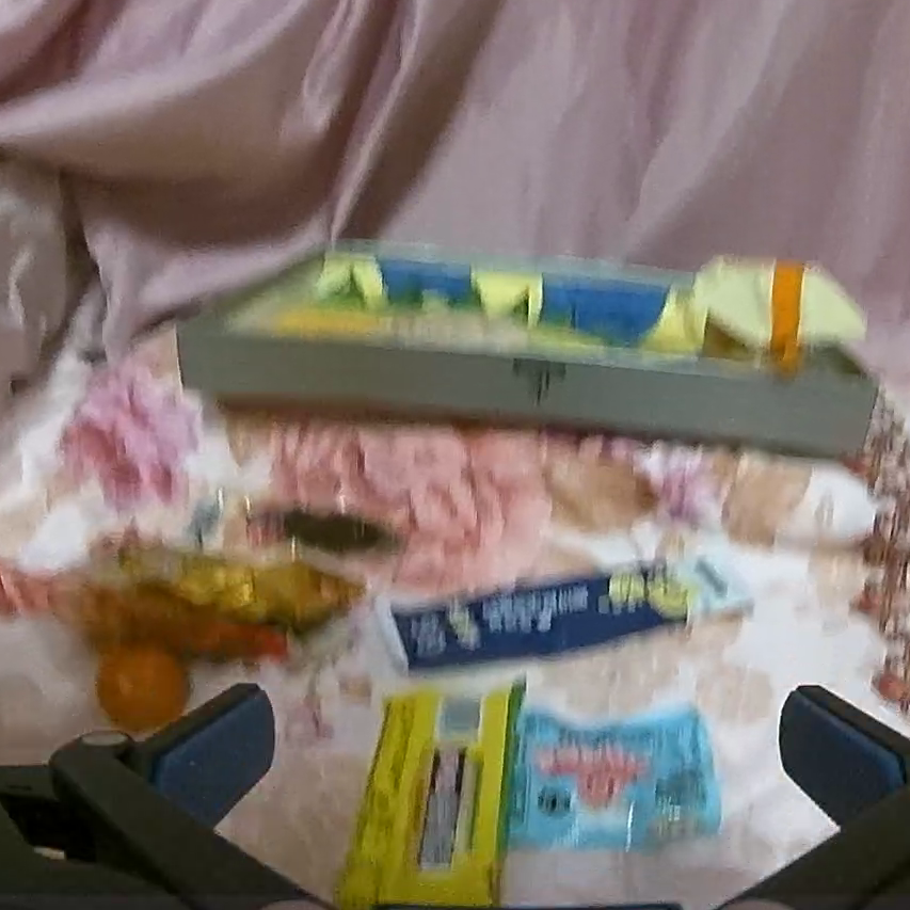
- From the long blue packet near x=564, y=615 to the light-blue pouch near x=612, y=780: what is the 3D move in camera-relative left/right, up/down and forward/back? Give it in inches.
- 0.6 inches right, then 2.0 inches down, then 3.2 inches back
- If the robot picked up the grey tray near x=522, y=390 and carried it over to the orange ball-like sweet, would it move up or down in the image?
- Down
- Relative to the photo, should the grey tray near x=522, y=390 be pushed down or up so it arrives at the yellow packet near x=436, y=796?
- Down
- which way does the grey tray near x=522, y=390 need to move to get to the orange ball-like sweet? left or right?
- Left
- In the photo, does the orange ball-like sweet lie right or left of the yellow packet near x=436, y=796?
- Left
